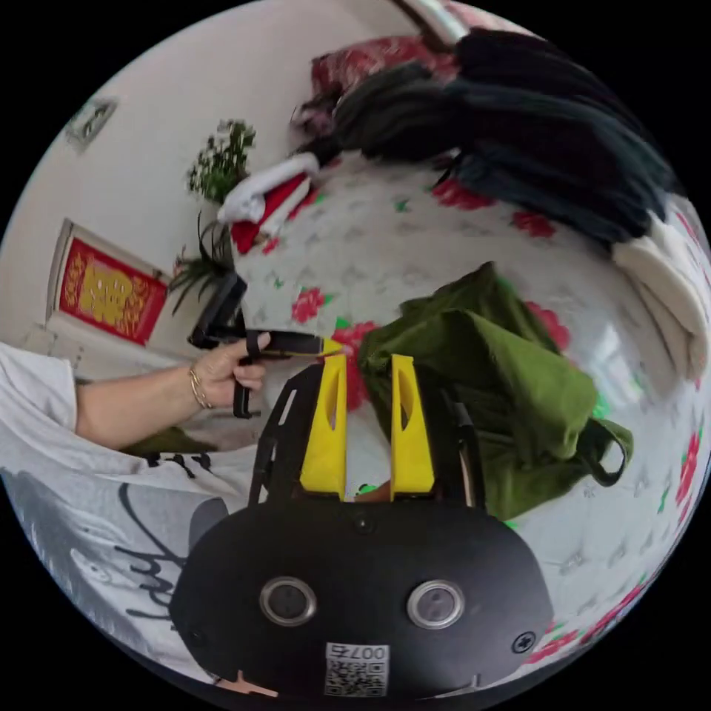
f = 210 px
Relative to the camera, point (323, 229) sits at a depth of 20 inches.
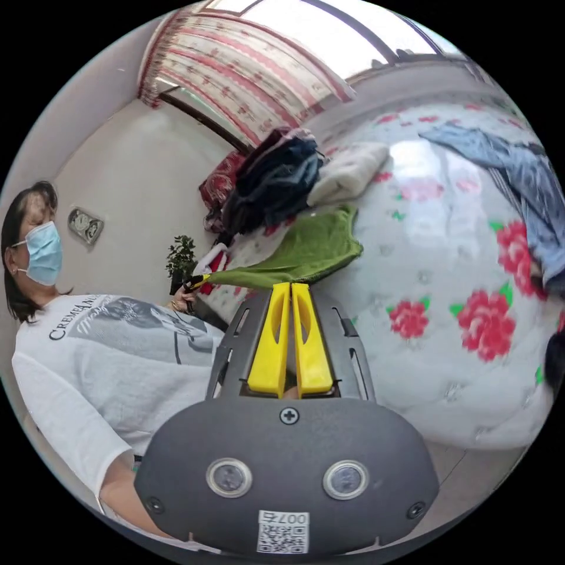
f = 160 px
Relative to the camera, point (351, 165) sits at a depth of 21 inches.
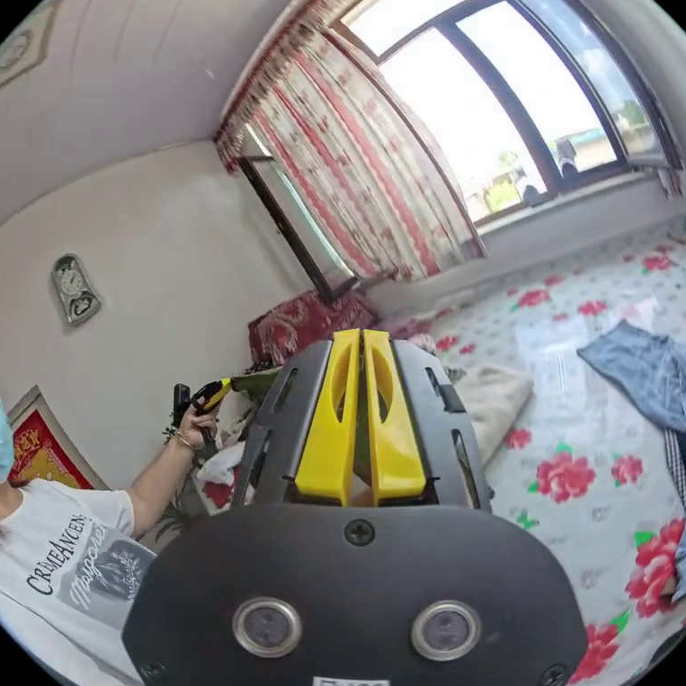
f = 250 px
Relative to the camera, point (315, 213) sits at a depth of 86 inches.
